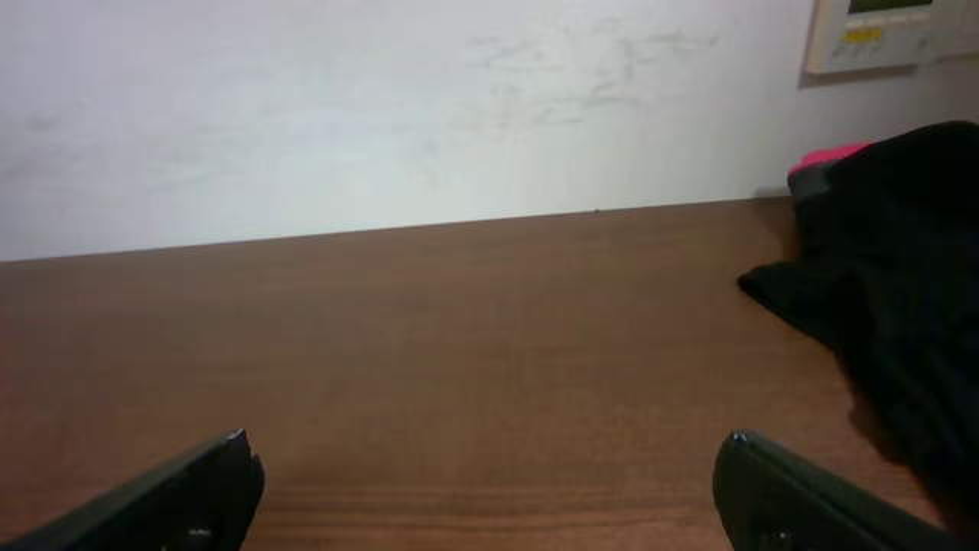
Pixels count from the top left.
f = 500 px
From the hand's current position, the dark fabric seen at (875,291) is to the right.
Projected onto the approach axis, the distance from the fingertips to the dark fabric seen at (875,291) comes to 23.1 centimeters.
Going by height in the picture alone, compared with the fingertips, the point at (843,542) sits lower.
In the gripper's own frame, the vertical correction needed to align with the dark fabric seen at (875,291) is 7.9 centimeters down.
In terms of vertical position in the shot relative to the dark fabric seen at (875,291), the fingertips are further down.
